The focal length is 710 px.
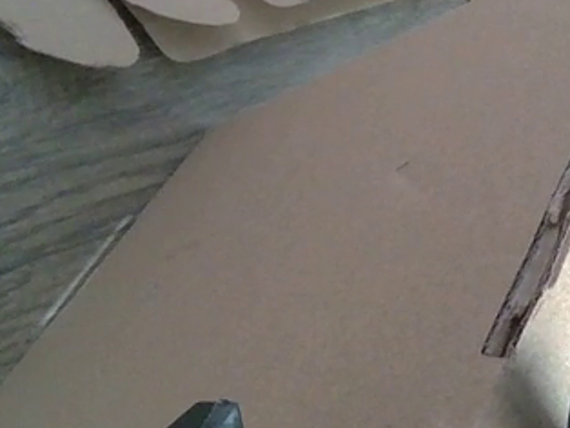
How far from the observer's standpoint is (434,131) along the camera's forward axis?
16.7cm

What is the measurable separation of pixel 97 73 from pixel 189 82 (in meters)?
0.045

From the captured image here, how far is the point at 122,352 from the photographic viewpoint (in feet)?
0.752

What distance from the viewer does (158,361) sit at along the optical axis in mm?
199

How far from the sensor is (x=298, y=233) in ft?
0.615

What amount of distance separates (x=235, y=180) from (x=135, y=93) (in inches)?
4.15

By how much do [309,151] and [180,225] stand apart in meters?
0.078

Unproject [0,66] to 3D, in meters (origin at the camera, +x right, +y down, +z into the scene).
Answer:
(-0.119, -0.063, 0.321)

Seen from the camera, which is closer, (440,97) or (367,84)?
(440,97)

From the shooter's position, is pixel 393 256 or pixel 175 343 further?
pixel 175 343

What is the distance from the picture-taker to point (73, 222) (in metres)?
0.328

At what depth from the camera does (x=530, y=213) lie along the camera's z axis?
0.388ft

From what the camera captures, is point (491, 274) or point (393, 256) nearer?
point (491, 274)

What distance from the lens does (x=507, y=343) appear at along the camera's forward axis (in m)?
0.102

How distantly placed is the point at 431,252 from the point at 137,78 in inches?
9.81

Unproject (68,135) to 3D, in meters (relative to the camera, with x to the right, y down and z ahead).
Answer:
(-0.094, -0.035, 0.332)

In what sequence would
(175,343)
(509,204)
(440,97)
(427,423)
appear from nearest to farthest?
(427,423) → (509,204) → (440,97) → (175,343)

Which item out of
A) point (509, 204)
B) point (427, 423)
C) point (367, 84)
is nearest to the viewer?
point (427, 423)

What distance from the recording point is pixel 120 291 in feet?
0.921

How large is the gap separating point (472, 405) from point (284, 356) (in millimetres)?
55

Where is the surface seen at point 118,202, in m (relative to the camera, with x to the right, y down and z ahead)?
(-0.074, -0.006, 0.339)

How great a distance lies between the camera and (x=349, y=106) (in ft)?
0.743

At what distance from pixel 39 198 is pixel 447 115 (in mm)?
211
